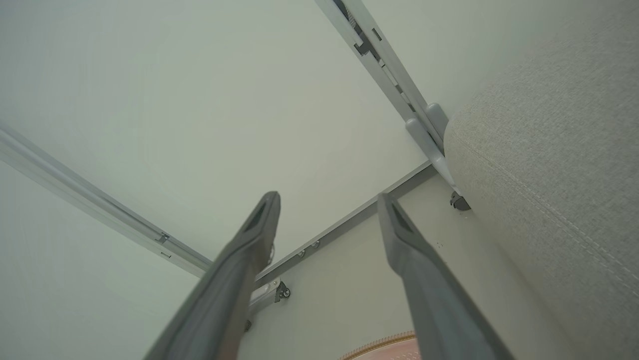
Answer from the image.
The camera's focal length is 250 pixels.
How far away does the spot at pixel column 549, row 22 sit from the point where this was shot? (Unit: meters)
That's 0.585 m.
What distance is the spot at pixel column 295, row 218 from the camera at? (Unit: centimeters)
Estimated at 92.6 cm.
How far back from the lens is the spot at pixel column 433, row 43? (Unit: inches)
Roughly 24.6 in.
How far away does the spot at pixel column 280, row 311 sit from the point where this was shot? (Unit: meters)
Looks like 0.952 m.
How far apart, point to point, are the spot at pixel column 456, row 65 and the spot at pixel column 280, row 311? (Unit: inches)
That's roughly 40.1 in.
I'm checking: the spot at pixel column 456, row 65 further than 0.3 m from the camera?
Yes
